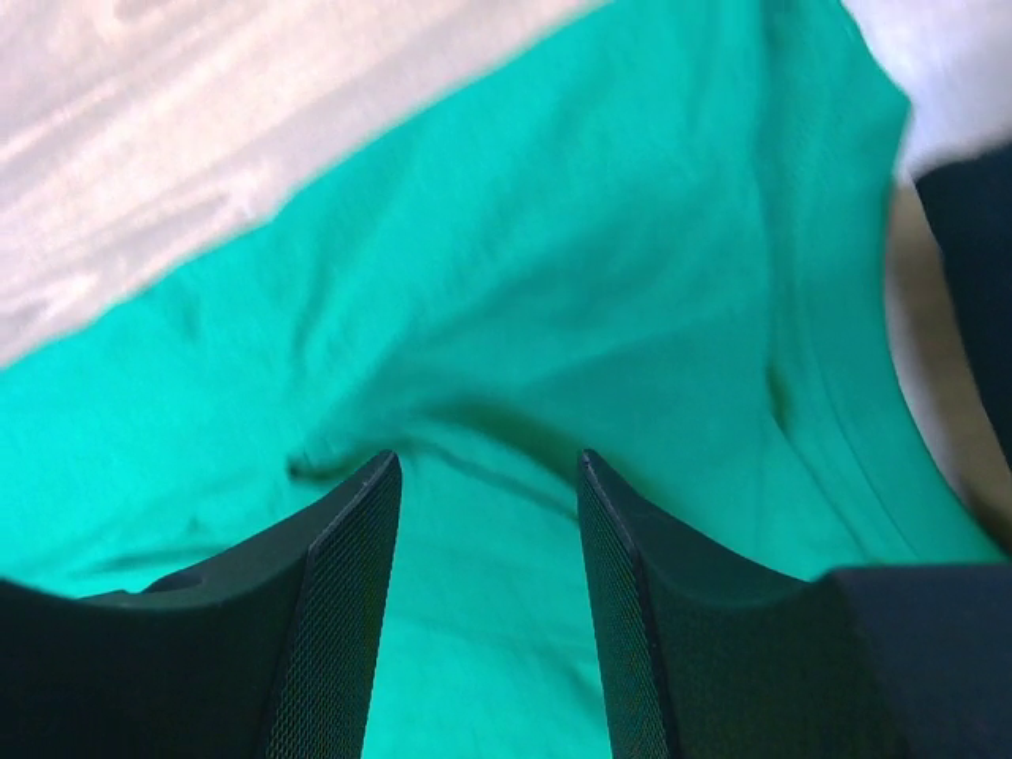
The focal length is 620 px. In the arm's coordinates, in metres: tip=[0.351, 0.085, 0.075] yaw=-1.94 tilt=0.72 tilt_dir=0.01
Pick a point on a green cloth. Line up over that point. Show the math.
Green cloth: pixel (612, 252)
Spot straight below the gripper: (546, 408)
Gap right in the picture ≈ 0.021 m
Gap up in the picture ≈ 0.050 m
Picture right, in the arm's axes = (cos(yaw), sin(yaw)) = (cos(-1.94), sin(-1.94)) = (-0.361, -0.933)
Picture up, in the arm's axes = (-sin(yaw), cos(yaw)) = (0.933, -0.361)
Move = gap right * picture right + gap up * picture up = 0.021 * (-0.361, -0.933) + 0.050 * (0.933, -0.361) = (0.039, -0.038) m
New position = tip + move = (0.351, 0.085) + (0.039, -0.038) = (0.390, 0.047) m
Distance to move = sqrt(0.039^2 + (-0.038)^2) = 0.054 m
Lined up already (within 0.02 m)? 0.054 >= 0.02, so no
